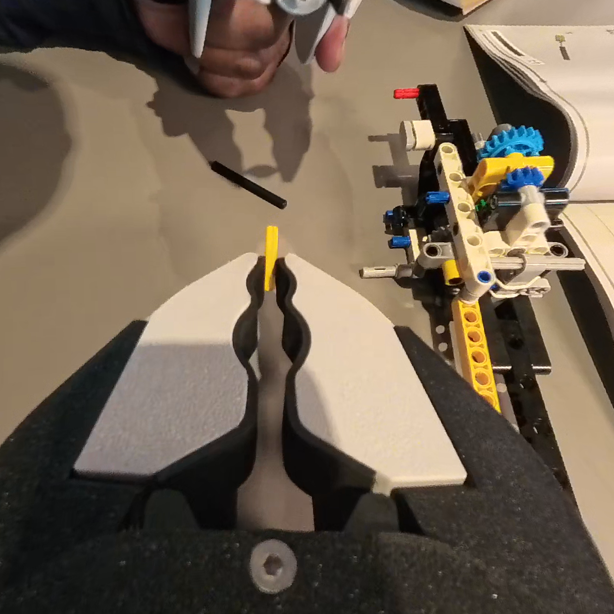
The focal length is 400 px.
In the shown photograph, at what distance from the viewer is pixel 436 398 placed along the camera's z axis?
0.082 meters

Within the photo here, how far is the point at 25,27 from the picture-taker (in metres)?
0.235

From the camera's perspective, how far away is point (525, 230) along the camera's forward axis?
0.147m

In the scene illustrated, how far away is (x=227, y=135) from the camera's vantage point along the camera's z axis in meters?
0.224

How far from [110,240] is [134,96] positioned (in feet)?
0.346

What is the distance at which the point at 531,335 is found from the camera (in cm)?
17.1

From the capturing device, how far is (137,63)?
0.803ft

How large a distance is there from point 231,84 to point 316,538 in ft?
0.742

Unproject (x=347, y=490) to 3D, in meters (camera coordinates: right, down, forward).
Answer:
(0.006, 0.031, 0.071)

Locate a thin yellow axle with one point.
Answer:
[270, 257]

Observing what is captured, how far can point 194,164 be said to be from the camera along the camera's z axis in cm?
21.3

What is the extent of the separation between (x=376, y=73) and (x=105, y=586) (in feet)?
0.937

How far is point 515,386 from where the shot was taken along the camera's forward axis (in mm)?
162

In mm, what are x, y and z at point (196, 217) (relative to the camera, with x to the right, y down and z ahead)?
(-57, -46, 199)
